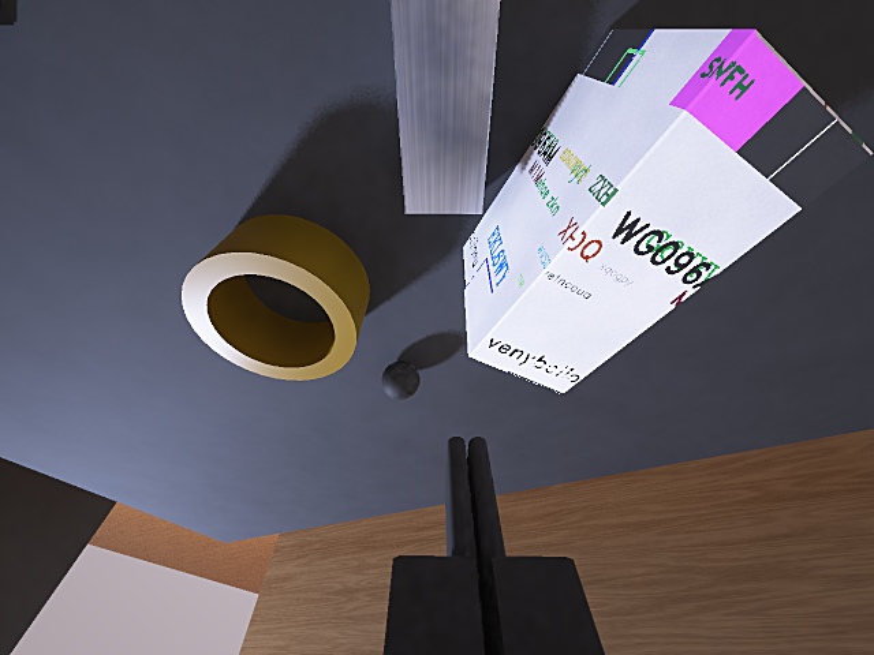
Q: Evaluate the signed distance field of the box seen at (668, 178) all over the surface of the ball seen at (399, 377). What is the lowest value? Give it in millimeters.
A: 108
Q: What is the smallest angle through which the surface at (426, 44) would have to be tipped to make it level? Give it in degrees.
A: 0
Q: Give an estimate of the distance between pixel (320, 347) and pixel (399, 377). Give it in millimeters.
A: 67
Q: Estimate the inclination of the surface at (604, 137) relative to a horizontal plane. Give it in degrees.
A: 90
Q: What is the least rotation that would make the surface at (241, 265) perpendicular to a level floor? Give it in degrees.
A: 90
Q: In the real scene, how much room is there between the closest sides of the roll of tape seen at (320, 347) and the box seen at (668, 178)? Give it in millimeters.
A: 69
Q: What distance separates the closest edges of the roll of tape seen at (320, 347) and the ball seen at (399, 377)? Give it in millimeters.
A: 44
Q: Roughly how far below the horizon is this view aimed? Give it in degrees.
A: 49
